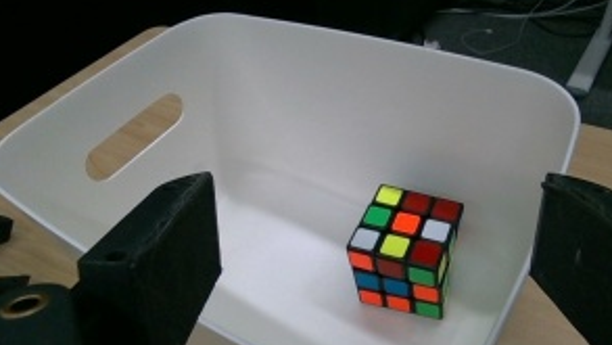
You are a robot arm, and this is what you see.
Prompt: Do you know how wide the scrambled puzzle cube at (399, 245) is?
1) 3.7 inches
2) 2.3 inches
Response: 2) 2.3 inches

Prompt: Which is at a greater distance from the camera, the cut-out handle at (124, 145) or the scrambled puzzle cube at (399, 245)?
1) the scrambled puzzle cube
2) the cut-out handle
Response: 2) the cut-out handle

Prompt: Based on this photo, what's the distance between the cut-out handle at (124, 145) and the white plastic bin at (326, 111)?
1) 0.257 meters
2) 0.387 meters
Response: 1) 0.257 meters

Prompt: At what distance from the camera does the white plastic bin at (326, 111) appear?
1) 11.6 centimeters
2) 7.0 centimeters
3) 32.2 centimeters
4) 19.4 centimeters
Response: 3) 32.2 centimeters

